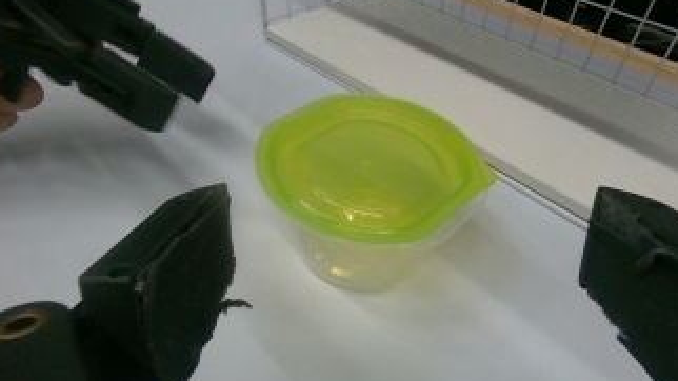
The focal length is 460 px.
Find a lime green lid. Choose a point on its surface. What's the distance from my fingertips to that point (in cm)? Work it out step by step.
Where the fingertips would meet: pixel (397, 217), depth ≈ 11.2 cm
Lime green lid: pixel (373, 169), depth ≈ 21.9 cm
Ahead = object depth - fingertip depth = 21.9 - 11.2 = 10.7 cm
Right of the fingertips ≈ -0.3 cm
Down from the fingertips ≈ -1.7 cm
Straight-line distance = √(ahead² + right² + down²) = √(10.7² + (-0.3)² + (-1.7)²) = 10.8 cm
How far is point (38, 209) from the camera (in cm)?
26.5
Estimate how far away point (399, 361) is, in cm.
20.9
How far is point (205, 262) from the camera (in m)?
0.071
